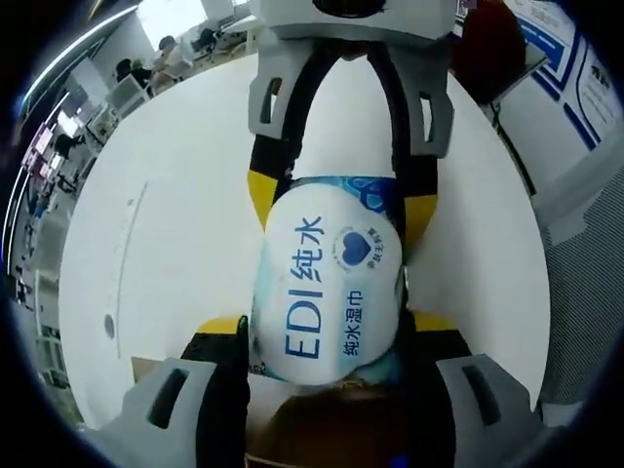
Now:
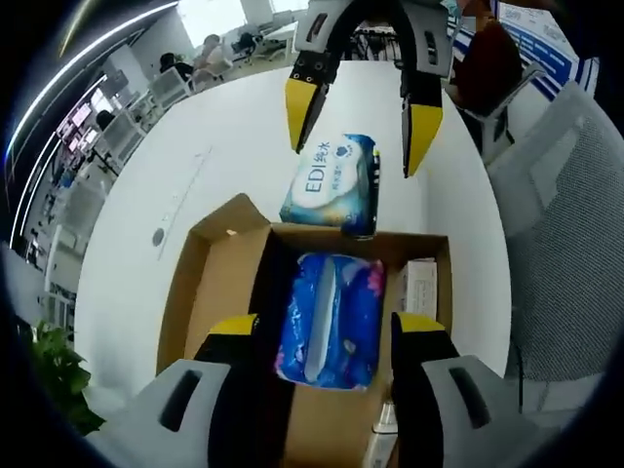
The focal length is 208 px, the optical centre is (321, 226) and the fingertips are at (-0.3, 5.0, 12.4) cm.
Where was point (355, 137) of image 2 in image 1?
[373, 194]
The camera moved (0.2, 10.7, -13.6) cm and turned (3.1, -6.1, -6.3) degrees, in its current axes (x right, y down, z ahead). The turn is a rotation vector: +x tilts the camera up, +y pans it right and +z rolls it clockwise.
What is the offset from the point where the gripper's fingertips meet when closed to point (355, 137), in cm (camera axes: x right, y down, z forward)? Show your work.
In image 1: (373, 194)
Lens distortion: too large to triangulate
Depth ≈ 25.3 cm
Right of the camera ≈ 4.5 cm
Down from the camera ≈ -11.6 cm
Offset = (right, down, depth) - fingertips = (4.5, -11.6, 25.3) - (-0.3, 5.0, 12.4) = (4.8, -16.6, 12.9) cm
Is that point where the fingertips would close? no
